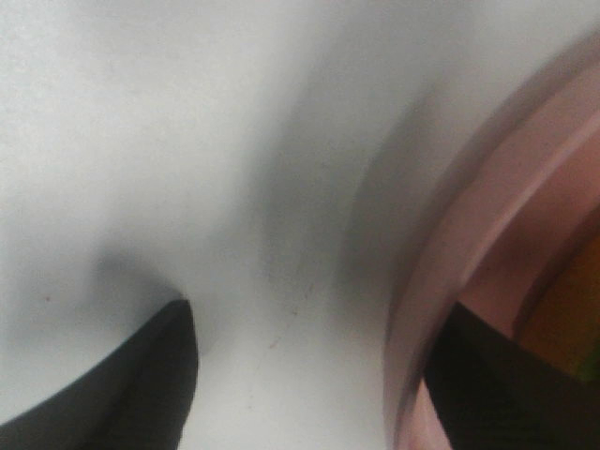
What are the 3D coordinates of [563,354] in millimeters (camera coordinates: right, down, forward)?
(72, 40, 129)

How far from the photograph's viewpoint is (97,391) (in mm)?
76

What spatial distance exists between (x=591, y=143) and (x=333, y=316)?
0.262 ft

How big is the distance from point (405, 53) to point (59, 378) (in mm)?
114

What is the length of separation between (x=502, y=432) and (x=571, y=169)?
7.4 cm

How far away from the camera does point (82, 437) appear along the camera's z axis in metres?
0.063

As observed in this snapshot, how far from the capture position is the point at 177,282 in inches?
4.51

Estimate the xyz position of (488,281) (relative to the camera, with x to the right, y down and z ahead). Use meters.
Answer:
(0.052, 0.020, 0.131)

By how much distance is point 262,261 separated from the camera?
0.118m

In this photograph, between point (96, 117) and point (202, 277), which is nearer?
point (96, 117)

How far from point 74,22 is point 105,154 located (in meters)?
0.026

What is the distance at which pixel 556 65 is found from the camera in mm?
117

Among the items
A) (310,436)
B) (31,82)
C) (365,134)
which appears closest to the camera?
(31,82)

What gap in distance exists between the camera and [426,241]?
5.02 inches

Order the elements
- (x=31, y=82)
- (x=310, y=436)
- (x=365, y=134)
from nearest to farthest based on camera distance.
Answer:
(x=31, y=82) → (x=365, y=134) → (x=310, y=436)

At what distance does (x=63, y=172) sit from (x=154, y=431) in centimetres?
5.5

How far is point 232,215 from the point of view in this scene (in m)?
0.111

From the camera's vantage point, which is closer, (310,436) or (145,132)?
(145,132)

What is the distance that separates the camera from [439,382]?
106 mm

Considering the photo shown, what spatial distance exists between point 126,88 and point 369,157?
57 mm

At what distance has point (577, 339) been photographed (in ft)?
0.419

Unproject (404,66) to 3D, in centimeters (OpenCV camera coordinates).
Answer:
(2.4, -3.2, 10.7)
